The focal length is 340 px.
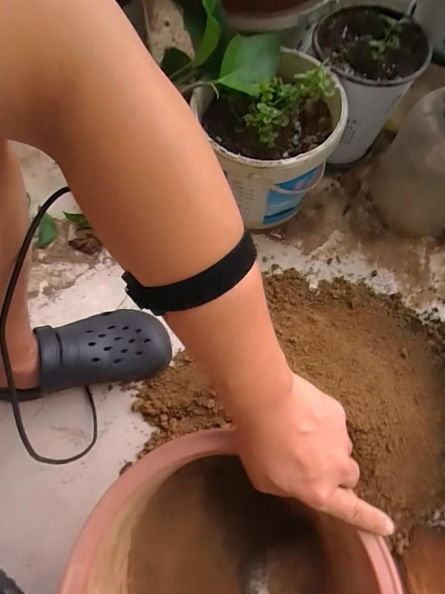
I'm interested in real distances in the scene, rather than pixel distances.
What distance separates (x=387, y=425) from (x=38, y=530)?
469 mm

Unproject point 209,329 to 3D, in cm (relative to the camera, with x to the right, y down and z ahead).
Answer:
(-0.8, 2.1, 21.4)

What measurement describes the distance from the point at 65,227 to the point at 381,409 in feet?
1.874

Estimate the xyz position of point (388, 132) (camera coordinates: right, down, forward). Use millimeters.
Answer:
(311, -308, 630)

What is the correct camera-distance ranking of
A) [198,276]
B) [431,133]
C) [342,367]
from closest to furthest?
1. [198,276]
2. [342,367]
3. [431,133]

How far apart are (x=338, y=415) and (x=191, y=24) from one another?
51.9 centimetres

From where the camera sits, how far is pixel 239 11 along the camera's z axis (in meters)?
0.461

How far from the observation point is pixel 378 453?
15.22 inches

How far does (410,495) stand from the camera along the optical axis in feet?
1.353

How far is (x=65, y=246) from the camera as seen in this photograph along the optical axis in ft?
1.918

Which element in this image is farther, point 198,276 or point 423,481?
point 423,481

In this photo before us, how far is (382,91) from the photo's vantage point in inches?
17.77

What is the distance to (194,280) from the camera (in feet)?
0.633

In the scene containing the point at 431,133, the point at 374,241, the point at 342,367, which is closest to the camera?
the point at 342,367

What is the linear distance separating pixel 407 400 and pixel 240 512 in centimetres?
25.4

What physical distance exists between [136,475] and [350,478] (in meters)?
0.185

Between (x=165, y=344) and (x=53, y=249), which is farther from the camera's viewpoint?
(x=53, y=249)

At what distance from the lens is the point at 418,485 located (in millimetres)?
415

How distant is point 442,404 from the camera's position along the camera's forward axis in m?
0.452

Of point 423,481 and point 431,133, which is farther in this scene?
point 431,133

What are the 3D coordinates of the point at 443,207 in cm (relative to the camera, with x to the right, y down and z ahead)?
(33.2, -13.4, 50.5)

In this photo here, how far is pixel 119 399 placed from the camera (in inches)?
19.84

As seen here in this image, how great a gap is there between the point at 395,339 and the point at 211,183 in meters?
0.413
